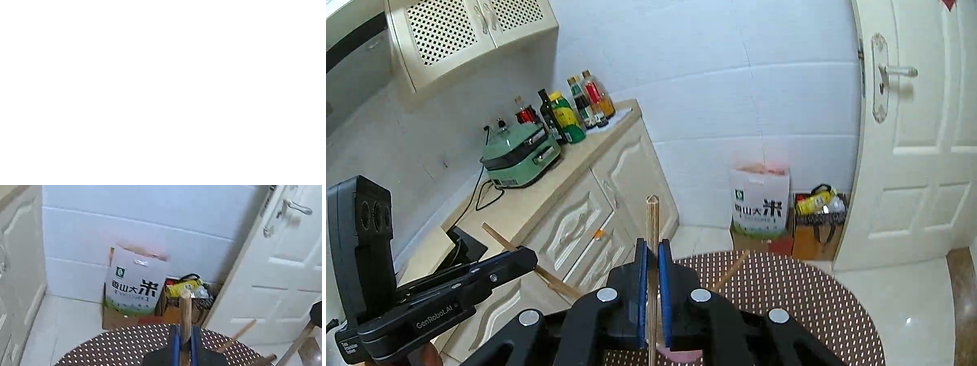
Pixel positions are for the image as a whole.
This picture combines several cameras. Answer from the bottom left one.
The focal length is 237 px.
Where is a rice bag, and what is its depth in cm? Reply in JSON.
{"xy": [134, 286], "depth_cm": 104.5}
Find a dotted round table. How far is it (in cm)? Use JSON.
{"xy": [114, 355], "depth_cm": 40.8}
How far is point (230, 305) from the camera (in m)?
1.107
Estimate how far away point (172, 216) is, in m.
1.023
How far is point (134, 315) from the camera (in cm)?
115.6
